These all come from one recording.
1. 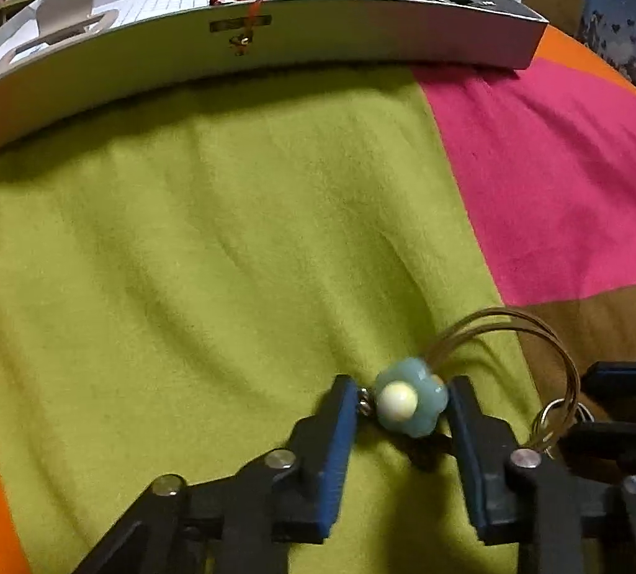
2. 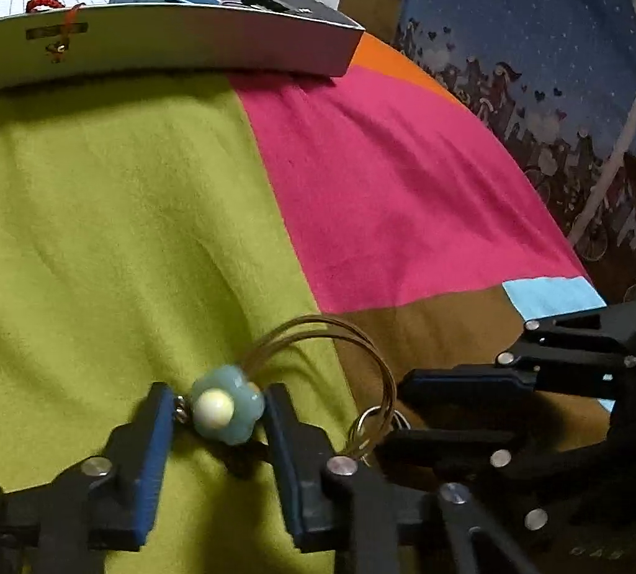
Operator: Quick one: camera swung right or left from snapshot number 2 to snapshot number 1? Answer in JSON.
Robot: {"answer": "left"}
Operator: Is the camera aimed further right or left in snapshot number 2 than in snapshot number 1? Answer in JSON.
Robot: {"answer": "right"}
